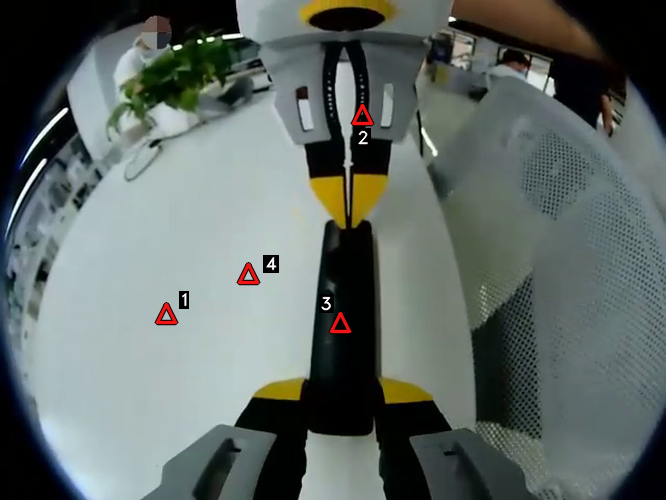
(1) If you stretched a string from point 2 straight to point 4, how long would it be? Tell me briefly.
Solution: The straight-line distance between point 2 and point 4 is 14.0 centimeters.
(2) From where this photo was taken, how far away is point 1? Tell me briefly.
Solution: Along the camera's viewing axis, point 1 is 14.8 centimeters out.
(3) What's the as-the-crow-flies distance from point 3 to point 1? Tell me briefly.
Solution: The straight-line distance between point 3 and point 1 is 15.8 centimeters.
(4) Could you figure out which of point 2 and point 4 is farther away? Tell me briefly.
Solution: Of point 2 and point 4, the more remote from the camera is point 4.
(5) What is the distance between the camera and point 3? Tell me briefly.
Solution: Seen from the camera, point 3 lies at a depth of 13.1 centimeters.
